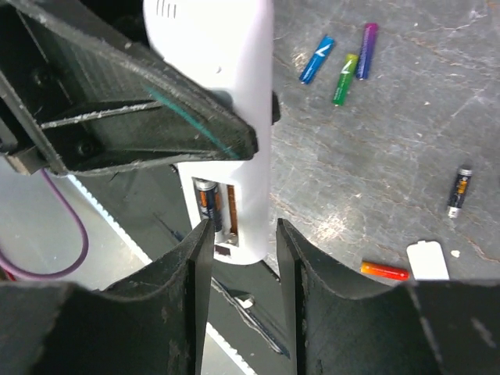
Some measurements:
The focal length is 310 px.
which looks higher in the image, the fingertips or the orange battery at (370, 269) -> the fingertips
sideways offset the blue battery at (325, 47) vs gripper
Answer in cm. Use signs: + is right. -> 7.0
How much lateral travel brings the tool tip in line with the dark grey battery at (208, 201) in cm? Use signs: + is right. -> -1.7
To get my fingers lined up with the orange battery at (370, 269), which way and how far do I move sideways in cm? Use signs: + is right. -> 12.0
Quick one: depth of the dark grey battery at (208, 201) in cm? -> 14.8
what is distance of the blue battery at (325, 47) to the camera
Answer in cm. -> 26.0
